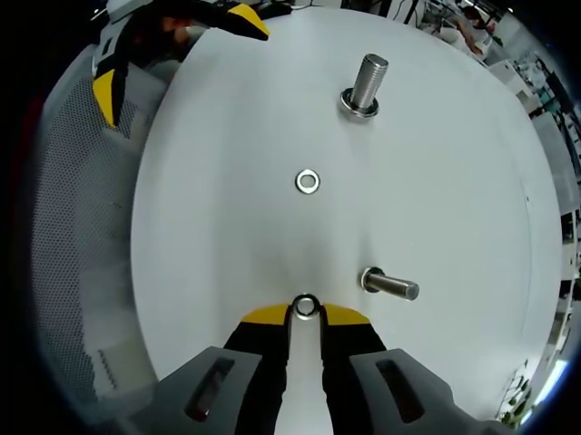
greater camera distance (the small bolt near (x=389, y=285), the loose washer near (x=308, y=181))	loose washer
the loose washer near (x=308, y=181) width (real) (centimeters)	1.9
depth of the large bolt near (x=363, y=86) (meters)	0.117
